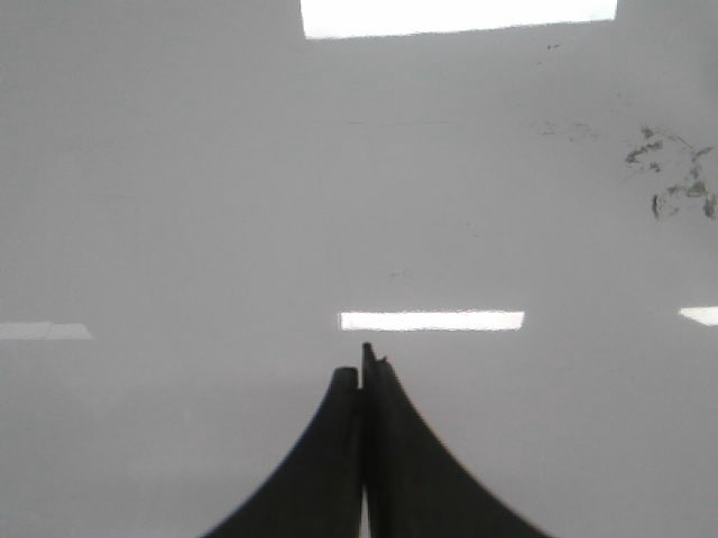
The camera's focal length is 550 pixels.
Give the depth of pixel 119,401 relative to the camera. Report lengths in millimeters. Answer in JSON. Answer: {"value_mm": 334}
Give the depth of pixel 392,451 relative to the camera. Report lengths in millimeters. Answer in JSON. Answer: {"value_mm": 81}
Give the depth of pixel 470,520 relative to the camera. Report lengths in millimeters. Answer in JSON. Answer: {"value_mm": 63}
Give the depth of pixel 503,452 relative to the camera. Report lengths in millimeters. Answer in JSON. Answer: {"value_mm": 322}
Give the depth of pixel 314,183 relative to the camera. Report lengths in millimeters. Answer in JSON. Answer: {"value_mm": 352}
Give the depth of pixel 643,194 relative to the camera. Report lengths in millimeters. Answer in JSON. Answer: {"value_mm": 343}
